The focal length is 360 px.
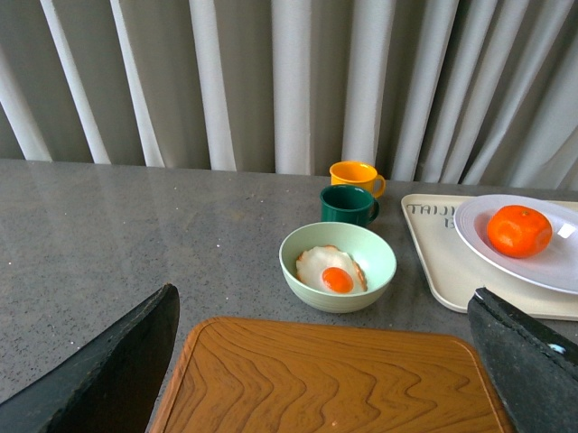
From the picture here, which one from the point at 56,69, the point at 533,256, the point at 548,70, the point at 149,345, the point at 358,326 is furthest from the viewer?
the point at 56,69

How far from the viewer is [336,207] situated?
0.528m

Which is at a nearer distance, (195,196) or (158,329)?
(158,329)

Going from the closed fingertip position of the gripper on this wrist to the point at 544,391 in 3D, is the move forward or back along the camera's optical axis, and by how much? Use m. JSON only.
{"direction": "back", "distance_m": 0.028}

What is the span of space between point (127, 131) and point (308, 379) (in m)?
0.621

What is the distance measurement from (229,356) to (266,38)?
1.665ft

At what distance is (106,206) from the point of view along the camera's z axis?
60.2cm

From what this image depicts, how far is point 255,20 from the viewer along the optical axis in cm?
58.5

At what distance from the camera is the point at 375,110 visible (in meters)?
0.611

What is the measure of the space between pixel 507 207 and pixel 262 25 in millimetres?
469

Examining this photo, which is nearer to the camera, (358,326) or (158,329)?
(158,329)

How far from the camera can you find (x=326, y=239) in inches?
18.29

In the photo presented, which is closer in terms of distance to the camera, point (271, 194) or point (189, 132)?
point (271, 194)

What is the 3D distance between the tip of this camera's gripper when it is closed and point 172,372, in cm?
27.9

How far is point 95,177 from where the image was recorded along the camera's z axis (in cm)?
68.9

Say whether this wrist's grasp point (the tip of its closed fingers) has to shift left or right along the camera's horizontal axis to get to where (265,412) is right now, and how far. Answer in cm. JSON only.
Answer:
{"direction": "left", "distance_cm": 2.8}

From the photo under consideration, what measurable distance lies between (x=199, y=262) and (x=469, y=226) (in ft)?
1.255

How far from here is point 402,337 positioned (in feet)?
1.187

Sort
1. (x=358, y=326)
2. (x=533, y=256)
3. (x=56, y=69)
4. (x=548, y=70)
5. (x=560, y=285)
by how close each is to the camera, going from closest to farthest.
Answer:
1. (x=358, y=326)
2. (x=560, y=285)
3. (x=533, y=256)
4. (x=548, y=70)
5. (x=56, y=69)

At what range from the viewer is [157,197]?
62.6 centimetres

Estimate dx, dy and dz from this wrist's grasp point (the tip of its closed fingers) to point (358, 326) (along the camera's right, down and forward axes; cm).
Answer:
(6.6, 9.1, 28.5)

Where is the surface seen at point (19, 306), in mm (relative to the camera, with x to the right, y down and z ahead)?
(-310, 98, 411)

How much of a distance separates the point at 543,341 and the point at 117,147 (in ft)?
2.597

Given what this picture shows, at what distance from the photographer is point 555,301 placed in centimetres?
42.1

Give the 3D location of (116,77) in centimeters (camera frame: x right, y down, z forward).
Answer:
(-31.7, -26.7, 65.9)

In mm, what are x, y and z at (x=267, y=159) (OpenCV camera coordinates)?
(-42, -129, 742)

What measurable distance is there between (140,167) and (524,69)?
2.298 feet
